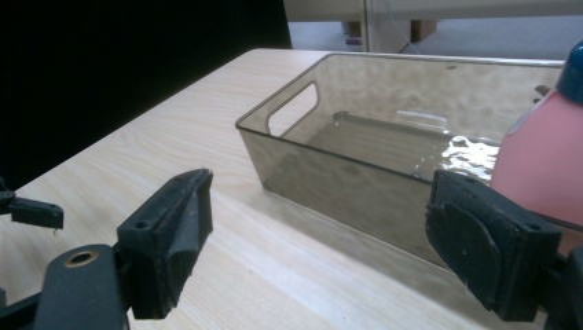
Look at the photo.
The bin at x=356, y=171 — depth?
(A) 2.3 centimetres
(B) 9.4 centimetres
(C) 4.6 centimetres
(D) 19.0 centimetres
(D)
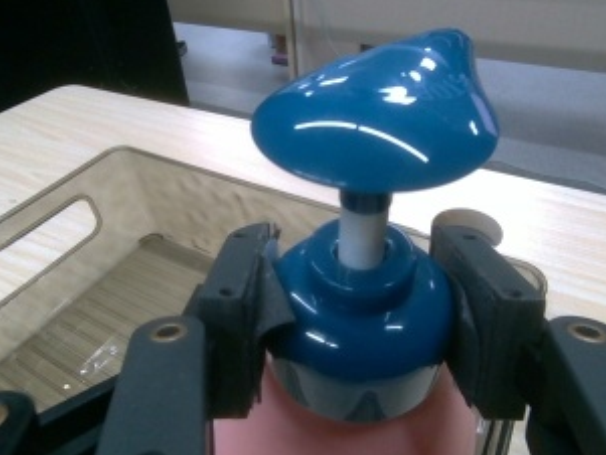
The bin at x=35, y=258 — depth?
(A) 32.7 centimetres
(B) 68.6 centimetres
(A)
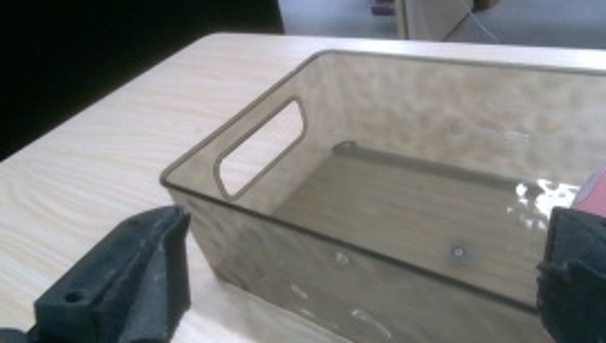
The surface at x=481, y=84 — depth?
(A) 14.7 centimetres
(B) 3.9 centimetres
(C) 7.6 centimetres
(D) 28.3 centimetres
(D)
